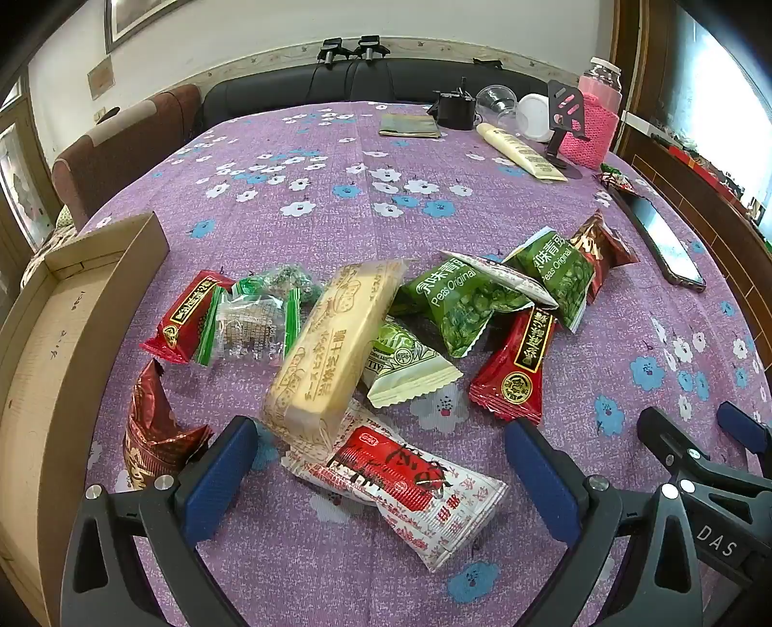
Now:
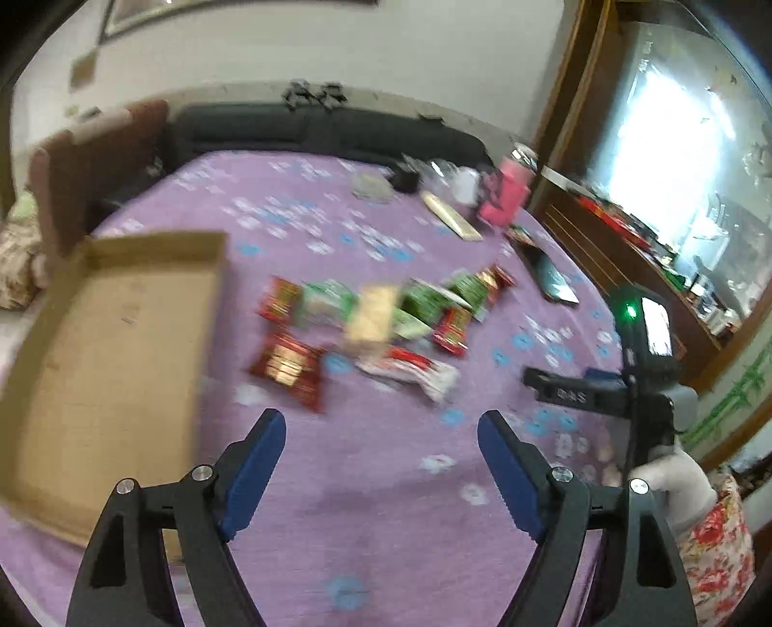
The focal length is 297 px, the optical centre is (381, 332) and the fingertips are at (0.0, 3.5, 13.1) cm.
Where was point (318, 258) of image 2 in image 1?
[289, 225]
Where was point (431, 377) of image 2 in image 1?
[424, 521]
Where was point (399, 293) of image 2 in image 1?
[395, 289]
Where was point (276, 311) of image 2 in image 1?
[167, 342]
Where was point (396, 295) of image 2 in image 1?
[389, 294]
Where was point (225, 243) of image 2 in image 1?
[148, 228]
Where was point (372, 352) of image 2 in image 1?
[308, 439]
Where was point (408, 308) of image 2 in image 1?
[416, 320]
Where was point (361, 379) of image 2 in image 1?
[287, 491]
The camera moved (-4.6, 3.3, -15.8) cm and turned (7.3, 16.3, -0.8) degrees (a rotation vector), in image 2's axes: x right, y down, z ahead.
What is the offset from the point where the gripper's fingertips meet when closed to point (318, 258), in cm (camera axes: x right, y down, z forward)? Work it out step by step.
Same point in image 1: (289, 225)
Lens distortion: small
Corrected for the turn = (289, 225) rotated by (-7.3, -16.3, 0.8) degrees = (192, 253)
Shift in x = 192 - 318 = -126 px
Pixels from centre = 192 - 381 = -189 px
Depth = (focal length · move right - pixels from centre · move ahead) / shift = (297 · (-4.6) - (-189) · (-15.8)) / (-126) = (-1366.2 - 2986.2) / (-126) = -4352.4 / (-126) = 34.5 cm
Right of the camera ≈ -7.6 cm
Down from the camera ≈ -9.0 cm
Offset = (right, down, depth) - fingertips = (-7.6, -9.0, 34.5) - (0.0, 3.5, 13.1) = (-7.6, -12.5, 21.4) cm
Between the fingers? no
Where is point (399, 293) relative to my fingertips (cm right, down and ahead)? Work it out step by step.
Same point in image 1: (395, 289)
Lens distortion: small
Corrected for the turn = (395, 289) rotated by (-7.3, -16.3, 0.8) degrees = (310, 326)
Shift in x = 310 - 399 = -89 px
Pixels from centre = 310 - 381 = -71 px
Depth = (focal length · move right - pixels from centre · move ahead) / shift = (297 · (-4.6) - (-71) · (-15.8)) / (-89) = (-1366.2 - 1121.8) / (-89) = -2488 / (-89) = 28.0 cm
Right of the camera = (x - centre x) · depth / focal length = (399 - 381) · 28.0 / 297 = 1.7 cm
Down from the camera = (y - centre y) · depth / focal length = (293 - 332) · 28.0 / 297 = -3.7 cm
Offset = (right, down, depth) - fingertips = (1.7, -3.7, 28.0) - (0.0, 3.5, 13.1) = (1.7, -7.2, 14.9) cm
Between the fingers? no
